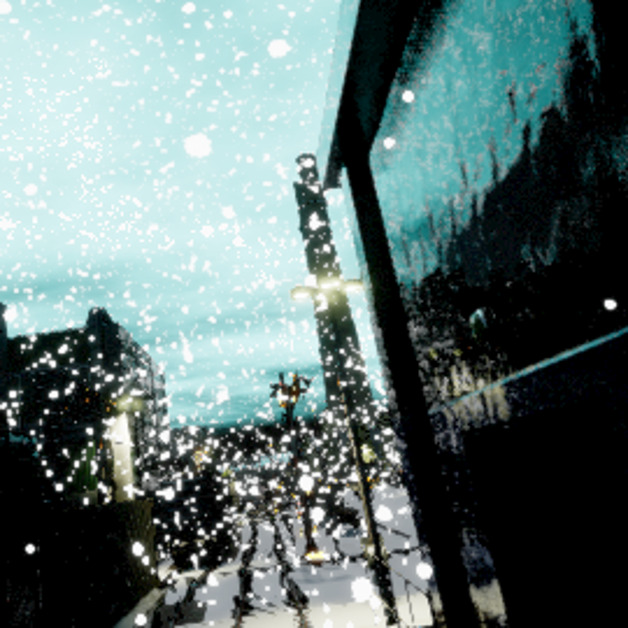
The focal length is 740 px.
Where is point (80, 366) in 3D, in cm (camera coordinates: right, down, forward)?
(-1533, 329, 4867)

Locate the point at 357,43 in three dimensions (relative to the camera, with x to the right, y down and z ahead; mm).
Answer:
(660, -4021, 10688)

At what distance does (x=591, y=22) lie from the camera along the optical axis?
4946mm

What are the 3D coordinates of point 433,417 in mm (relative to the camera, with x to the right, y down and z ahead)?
(1987, 1646, 13983)

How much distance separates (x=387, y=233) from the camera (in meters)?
14.9

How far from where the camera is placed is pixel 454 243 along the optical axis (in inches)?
420

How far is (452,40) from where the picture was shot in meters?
9.02

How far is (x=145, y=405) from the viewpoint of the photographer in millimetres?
59291

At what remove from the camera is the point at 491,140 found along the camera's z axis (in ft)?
27.9

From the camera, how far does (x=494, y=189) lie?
877cm

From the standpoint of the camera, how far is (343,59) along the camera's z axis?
11492 mm

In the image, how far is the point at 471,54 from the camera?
8.53 m

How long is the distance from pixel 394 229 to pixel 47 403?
17.8 meters
